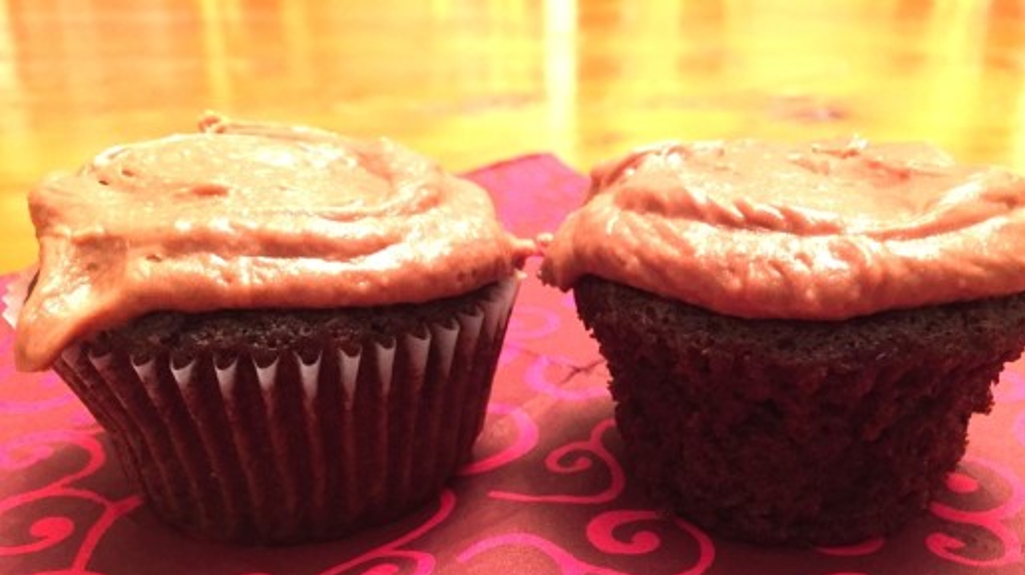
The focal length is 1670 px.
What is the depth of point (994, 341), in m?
0.220
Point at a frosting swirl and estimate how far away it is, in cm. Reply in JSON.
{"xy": [813, 227], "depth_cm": 21.8}
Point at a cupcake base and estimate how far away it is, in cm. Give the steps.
Position in the image: (801, 408)
Edges: (617, 416), (988, 396)
Apparent size = √((988 − 617)² + (416 − 396)²) = 372 px
True size ≈ 5.1 cm
Distance from the camera = focal length × true size ÷ apparent size = 1670 × 5.1 ÷ 372 = 22.9 cm
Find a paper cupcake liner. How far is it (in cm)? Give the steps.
Position in the image: (299, 428)
Edges: (116, 448), (486, 400)
Apparent size = √((486 − 116)² + (448 − 400)²) = 373 px
True size ≈ 5.2 cm
Distance from the camera = focal length × true size ÷ apparent size = 1670 × 5.2 ÷ 373 = 23.3 cm
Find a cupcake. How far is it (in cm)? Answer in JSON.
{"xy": [809, 323], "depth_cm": 21.7}
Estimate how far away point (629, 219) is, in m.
0.227
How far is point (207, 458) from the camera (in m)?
0.233
